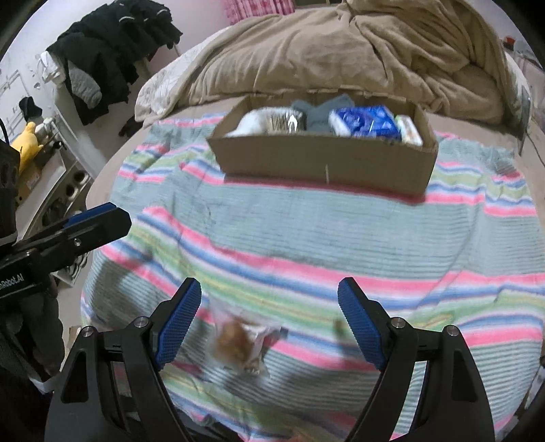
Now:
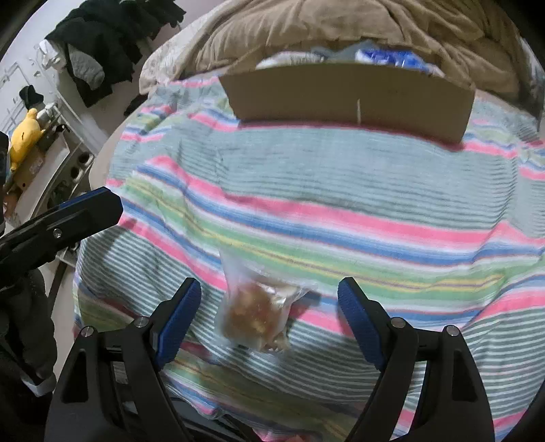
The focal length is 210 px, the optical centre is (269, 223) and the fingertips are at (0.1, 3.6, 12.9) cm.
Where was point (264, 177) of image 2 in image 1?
[244, 234]
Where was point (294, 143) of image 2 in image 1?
[269, 204]
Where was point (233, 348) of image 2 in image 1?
[219, 368]
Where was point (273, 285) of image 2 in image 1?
[249, 323]
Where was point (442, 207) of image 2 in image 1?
[393, 261]
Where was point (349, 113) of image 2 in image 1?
[319, 174]
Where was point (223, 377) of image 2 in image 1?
[212, 390]
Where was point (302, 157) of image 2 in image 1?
[275, 218]
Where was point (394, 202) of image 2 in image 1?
[350, 258]
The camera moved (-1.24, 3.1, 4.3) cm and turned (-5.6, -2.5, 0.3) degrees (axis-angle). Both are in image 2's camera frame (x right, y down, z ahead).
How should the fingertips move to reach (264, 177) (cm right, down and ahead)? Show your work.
In image 1: (244, 234)
Lens distortion: small
Corrected for the turn = (244, 234) rotated by (5.6, 2.5, -0.3) degrees = (253, 214)
Parallax in y = 214 - 177 = 37 px
Pixels from centre = 214 - 223 = -9 px
Depth = (focal length * move down - pixels from centre * move ahead) / parallax = (210 * 3.1 - (-9) * 4.3) / 37 = (651 - (-38.7)) / 37 = 689.7 / 37 = 18.6 cm
Right of the camera = (x - centre x) * depth / focal length = (264 - 269) * 18.6 / 210 = -0.4 cm
Down from the camera = (y - centre y) * depth / focal length = (177 - 223) * 18.6 / 210 = -4.1 cm
Offset = (right, down, depth) - fingertips = (-0.4, -4.1, 18.6) - (0.1, 3.6, 12.9) = (-0.5, -7.7, 5.7) cm
Between the fingers? no
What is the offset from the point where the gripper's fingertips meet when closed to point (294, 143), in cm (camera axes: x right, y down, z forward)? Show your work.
In image 1: (269, 204)
Lens distortion: too large to triangulate
Estimated depth ≈ 18.6 cm
Right of the camera ≈ 2.4 cm
Down from the camera ≈ -7.5 cm
Offset = (right, down, depth) - fingertips = (2.4, -7.5, 18.6) - (0.1, 3.6, 12.9) = (2.3, -11.1, 5.7) cm
Between the fingers? no
